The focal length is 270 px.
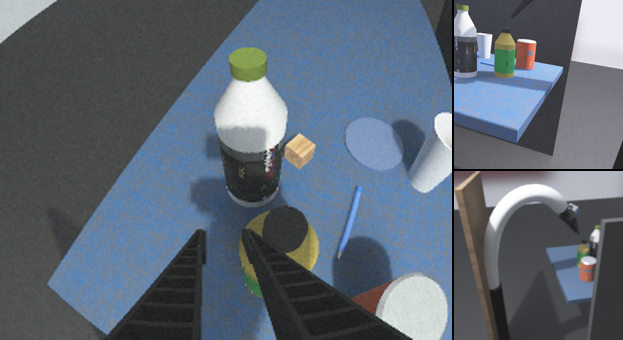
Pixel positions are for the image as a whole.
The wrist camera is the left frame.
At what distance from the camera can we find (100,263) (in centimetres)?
32.1

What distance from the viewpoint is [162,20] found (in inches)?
87.84

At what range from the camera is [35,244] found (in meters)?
1.126

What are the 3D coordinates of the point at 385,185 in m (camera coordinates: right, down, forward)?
(0.223, 0.026, 0.343)

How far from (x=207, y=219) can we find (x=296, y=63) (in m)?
0.348

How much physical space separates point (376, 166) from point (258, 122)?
23.3 cm

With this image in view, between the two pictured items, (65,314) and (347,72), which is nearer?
(347,72)

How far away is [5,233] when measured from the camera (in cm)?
116.2

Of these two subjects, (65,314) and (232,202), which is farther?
(65,314)

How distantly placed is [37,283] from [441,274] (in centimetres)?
144.1

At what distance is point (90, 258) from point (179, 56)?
70.50 inches

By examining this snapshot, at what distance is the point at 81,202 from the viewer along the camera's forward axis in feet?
4.082

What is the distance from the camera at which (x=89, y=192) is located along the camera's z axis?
1.277m

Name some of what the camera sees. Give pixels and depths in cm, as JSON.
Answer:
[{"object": "coaster", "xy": [373, 144], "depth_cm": 37.6}, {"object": "pen", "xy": [349, 221], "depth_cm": 31.5}, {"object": "can", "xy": [410, 307], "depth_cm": 16.6}, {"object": "bottle", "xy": [285, 236], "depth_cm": 17.2}, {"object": "block", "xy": [299, 151], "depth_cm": 35.4}, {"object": "cup", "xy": [440, 154], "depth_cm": 26.0}]

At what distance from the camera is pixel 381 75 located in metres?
0.464

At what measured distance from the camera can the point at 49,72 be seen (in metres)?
2.001

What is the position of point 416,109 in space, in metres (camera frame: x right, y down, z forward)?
(0.349, -0.099, 0.409)
